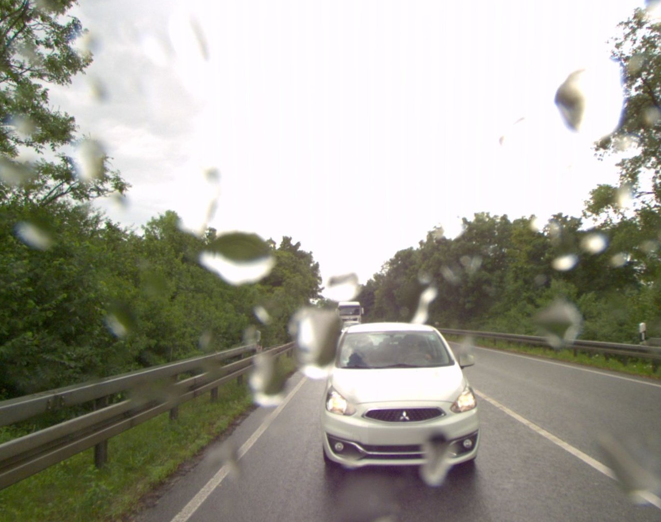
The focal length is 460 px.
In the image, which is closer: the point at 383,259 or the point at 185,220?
the point at 185,220

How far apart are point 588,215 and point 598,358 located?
17432mm

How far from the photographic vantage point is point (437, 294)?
43.2 meters

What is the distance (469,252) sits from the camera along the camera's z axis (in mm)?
37394

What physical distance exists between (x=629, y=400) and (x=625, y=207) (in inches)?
1035

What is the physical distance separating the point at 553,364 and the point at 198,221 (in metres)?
33.3

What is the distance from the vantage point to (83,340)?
8.54 meters

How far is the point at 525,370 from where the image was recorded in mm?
13013

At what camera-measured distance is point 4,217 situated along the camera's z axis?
8061 millimetres

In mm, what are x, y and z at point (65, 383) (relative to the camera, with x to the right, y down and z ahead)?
(-3769, 1779, 6717)

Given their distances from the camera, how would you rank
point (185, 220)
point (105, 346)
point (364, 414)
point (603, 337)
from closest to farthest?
point (364, 414) → point (105, 346) → point (603, 337) → point (185, 220)

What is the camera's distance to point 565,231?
2594cm

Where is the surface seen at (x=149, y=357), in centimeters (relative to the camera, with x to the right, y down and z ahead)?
(-401, 220, 1048)

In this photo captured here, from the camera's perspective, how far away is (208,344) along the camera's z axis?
12.6 meters

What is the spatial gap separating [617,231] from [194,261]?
26.6 meters

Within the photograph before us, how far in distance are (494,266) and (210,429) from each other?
34131 mm

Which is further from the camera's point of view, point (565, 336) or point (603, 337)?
point (565, 336)

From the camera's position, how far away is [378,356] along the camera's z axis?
6983 millimetres

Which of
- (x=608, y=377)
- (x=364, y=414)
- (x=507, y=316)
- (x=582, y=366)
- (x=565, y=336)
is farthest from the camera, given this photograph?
(x=507, y=316)

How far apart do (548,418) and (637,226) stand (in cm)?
2768

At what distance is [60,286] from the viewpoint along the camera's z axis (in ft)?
23.4

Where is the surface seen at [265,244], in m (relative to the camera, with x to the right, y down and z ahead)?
(-7.17, -1.56, 54.05)

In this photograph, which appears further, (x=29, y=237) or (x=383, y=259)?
(x=383, y=259)
